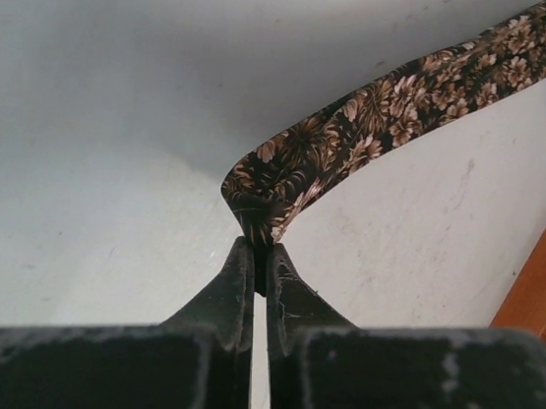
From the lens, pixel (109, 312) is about 173 mm away.
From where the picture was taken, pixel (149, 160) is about 161 mm away.
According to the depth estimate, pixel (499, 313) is 508 mm from the camera.
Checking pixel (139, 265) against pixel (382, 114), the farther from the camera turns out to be pixel (382, 114).
